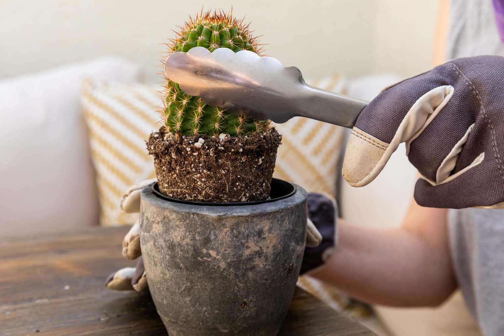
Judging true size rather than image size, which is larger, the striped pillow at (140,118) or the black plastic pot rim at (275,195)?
striped pillow

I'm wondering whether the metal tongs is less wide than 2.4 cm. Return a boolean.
false

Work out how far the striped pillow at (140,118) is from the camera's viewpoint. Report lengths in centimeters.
97.1

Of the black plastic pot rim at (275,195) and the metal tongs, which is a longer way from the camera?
black plastic pot rim

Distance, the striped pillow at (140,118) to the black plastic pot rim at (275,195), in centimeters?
54.9

